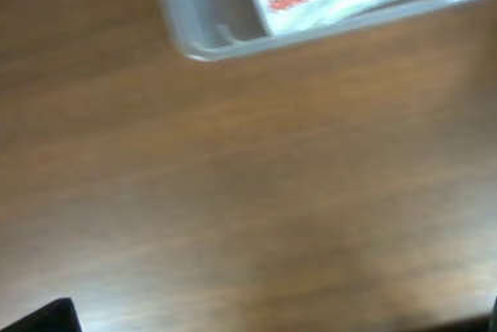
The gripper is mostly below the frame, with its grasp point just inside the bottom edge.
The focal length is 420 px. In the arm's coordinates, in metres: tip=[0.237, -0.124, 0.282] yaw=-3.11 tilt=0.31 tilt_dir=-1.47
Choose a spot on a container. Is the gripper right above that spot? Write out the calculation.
Container: at (214, 20)
Where the gripper would land: (296, 160)
Offset right in the picture ~ -0.072 m
Offset up in the picture ~ 0.123 m
Picture right, in the arm's axes = (cos(yaw), sin(yaw)) = (cos(-3.11), sin(-3.11)) = (-1.000, -0.032)
Picture up, in the arm's axes = (-sin(yaw), cos(yaw)) = (0.032, -1.000)
Move = offset right * picture right + offset up * picture up = -0.072 * (-1.000, -0.032) + 0.123 * (0.032, -1.000) = (0.076, -0.121) m
New position = tip + move = (0.237, -0.124) + (0.076, -0.121) = (0.313, -0.245) m
Distance to move = sqrt(0.076**2 + (-0.121)**2) = 0.143 m
Lined up (within 0.02 m)? 0.143 >= 0.02, so no
